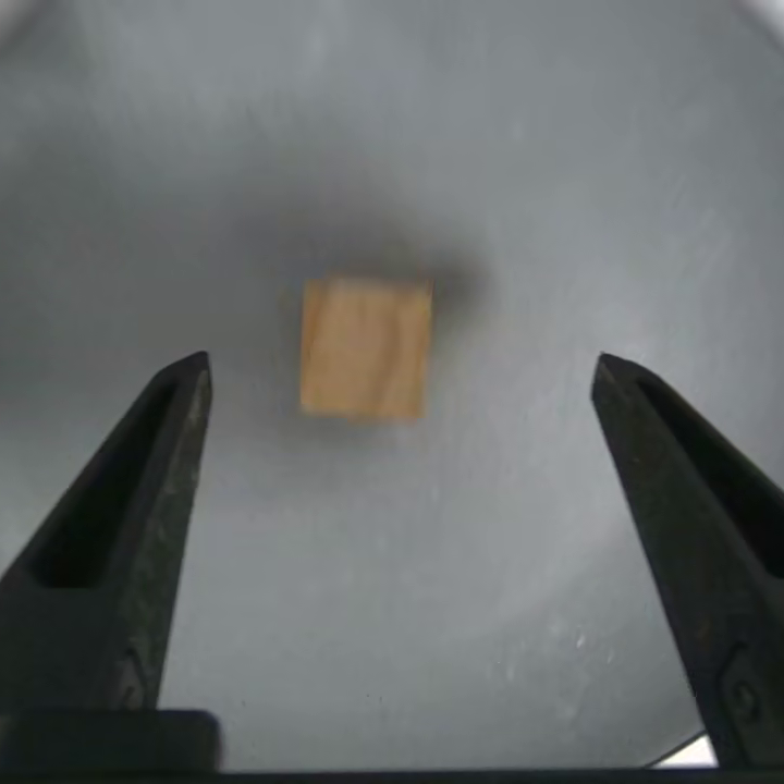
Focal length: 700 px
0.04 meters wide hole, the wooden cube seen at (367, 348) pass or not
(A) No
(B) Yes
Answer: B
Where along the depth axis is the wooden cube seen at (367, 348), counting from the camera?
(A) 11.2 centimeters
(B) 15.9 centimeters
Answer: B
